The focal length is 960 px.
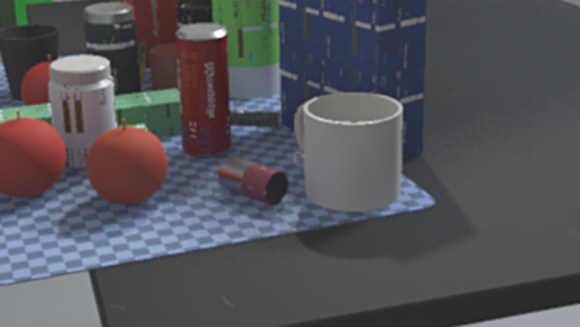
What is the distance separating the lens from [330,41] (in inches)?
38.76

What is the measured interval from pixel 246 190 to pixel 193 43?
0.550 feet

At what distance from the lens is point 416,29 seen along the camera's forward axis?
0.950 m

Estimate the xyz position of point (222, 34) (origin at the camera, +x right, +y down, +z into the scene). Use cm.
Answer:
(-6.8, -13.1, 96.3)

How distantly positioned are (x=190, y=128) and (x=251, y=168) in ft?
0.410

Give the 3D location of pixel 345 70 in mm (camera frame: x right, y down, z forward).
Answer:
(56, -95, 976)

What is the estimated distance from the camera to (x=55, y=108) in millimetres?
955

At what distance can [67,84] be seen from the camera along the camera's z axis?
0.940 meters

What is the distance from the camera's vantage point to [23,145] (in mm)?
877

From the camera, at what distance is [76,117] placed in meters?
0.949

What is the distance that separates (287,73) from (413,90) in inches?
6.18

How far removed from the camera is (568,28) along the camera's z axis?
1489 mm

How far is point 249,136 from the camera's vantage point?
1063 millimetres
